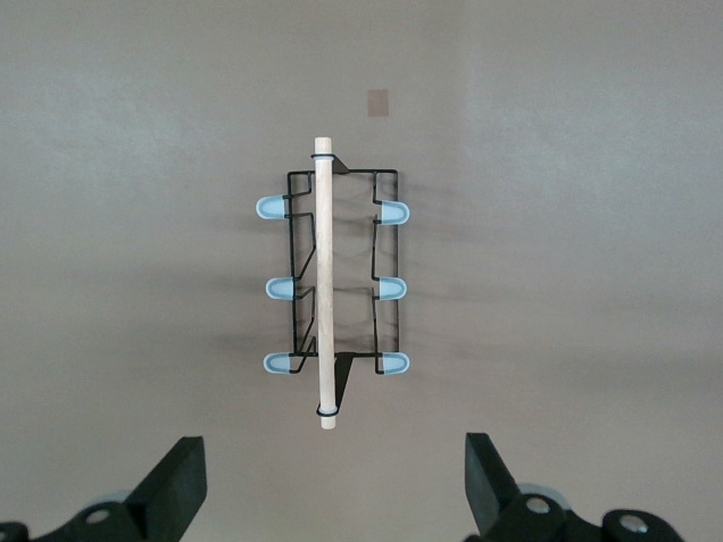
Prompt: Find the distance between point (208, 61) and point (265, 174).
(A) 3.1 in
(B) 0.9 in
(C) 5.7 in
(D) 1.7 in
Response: C

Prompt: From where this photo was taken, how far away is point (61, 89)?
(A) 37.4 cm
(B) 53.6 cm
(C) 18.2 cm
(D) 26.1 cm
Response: B

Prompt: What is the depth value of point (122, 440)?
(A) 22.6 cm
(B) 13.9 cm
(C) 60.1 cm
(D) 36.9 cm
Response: C

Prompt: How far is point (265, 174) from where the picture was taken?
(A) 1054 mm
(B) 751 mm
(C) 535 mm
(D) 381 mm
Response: C

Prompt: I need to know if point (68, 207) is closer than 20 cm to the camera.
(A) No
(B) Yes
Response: A

